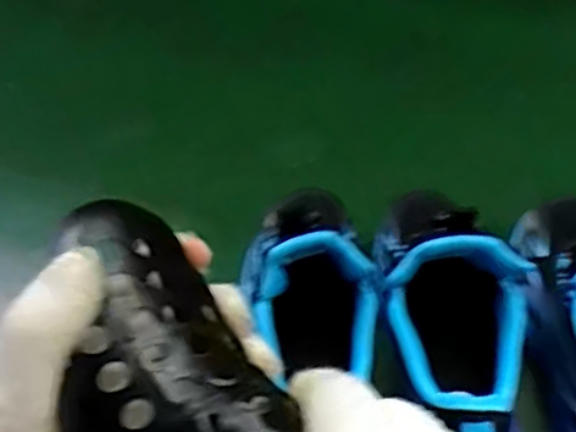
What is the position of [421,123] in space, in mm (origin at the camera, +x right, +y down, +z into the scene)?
(172, -114, 978)

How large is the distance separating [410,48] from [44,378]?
2.584 ft

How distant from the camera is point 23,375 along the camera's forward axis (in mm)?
248

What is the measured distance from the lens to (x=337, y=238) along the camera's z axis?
0.453 meters

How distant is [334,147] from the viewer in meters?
0.917

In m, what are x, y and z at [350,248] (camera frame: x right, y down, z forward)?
(0.039, 0.020, 0.456)

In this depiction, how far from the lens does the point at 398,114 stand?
965 millimetres

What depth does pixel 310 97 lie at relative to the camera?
2.958ft

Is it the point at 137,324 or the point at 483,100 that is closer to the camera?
the point at 137,324

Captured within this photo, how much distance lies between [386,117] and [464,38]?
5.78 inches

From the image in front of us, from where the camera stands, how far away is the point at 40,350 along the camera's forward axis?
24.6 cm

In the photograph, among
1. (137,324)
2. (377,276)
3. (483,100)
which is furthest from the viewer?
(483,100)

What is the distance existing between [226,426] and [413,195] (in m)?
0.400

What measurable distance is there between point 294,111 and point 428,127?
19.0 centimetres

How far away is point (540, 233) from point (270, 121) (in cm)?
40.0

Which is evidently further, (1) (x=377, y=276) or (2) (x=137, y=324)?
(1) (x=377, y=276)

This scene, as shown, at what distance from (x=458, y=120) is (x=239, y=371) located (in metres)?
0.794

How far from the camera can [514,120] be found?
0.981 m

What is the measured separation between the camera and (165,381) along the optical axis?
244 millimetres

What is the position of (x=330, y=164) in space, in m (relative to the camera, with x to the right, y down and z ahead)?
(0.052, -0.059, 0.912)

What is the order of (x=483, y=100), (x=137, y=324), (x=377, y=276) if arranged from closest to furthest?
1. (x=137, y=324)
2. (x=377, y=276)
3. (x=483, y=100)

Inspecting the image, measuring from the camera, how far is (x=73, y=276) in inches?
10.03
